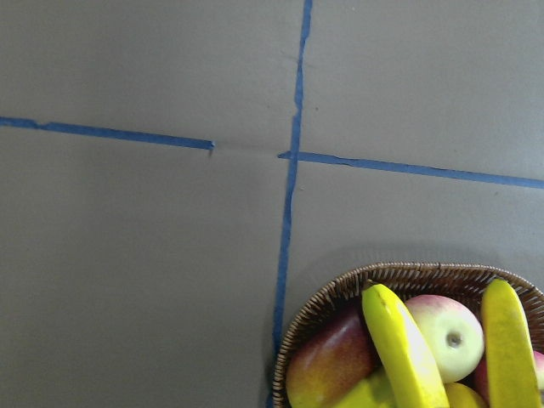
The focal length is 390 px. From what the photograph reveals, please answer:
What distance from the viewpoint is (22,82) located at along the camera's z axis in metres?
0.406

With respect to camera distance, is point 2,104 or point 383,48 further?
point 383,48

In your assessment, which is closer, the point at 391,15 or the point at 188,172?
the point at 188,172

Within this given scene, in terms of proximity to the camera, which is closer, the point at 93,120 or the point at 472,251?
the point at 93,120

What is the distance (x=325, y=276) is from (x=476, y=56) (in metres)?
0.328

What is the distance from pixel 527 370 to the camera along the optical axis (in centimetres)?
32.9

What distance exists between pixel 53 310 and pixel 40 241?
6.9 cm

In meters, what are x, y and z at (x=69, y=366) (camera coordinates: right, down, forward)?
(-0.195, 0.158, 0.376)

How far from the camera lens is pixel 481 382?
1.161 feet

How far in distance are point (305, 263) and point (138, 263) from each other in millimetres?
172

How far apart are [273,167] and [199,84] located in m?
0.121

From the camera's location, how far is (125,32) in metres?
0.427

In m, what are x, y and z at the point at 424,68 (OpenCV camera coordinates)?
(0.181, -0.160, 0.468)

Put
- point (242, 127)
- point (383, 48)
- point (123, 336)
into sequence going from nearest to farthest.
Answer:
point (123, 336) < point (242, 127) < point (383, 48)

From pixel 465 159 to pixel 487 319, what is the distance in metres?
0.186

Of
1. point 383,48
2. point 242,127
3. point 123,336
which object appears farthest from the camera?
point 383,48

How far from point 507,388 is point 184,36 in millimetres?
463

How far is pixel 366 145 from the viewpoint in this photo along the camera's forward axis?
0.445 m

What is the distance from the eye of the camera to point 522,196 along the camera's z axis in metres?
0.462

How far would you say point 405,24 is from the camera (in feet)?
1.552

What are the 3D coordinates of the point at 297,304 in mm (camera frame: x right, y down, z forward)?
(26, 107, 411)

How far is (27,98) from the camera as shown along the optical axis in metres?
0.405

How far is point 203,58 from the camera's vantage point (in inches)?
17.10
